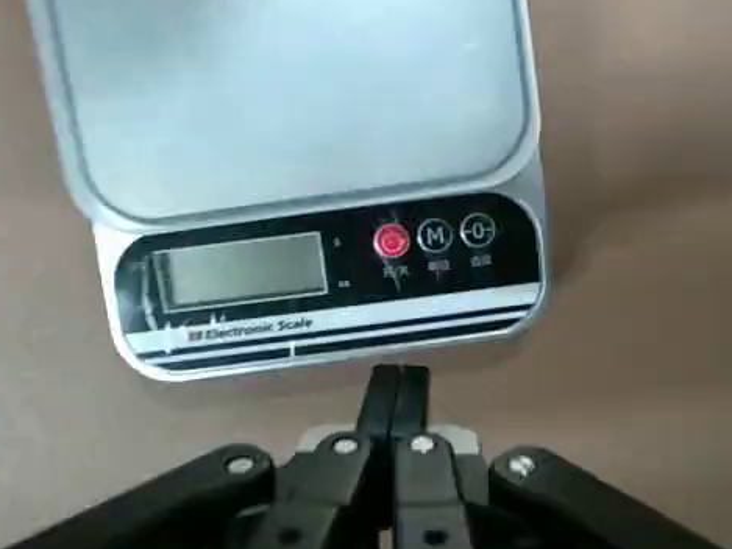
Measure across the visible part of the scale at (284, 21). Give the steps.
Actual size ~ 14.5 cm
Edge pixels: (53, 120), (533, 61)
Apparent size = sqrt((533 - 53)**2 + (120 - 61)**2) = 484 px
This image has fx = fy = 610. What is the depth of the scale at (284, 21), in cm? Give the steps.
Depth = focal length * actual size / apparent size = 610 * 14.5 / 484 = 18.3 cm
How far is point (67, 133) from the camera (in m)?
0.178
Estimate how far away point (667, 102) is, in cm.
22.7
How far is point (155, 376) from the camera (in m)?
0.205
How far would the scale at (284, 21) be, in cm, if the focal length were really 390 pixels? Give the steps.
Depth = focal length * actual size / apparent size = 390 * 14.5 / 484 = 11.7 cm
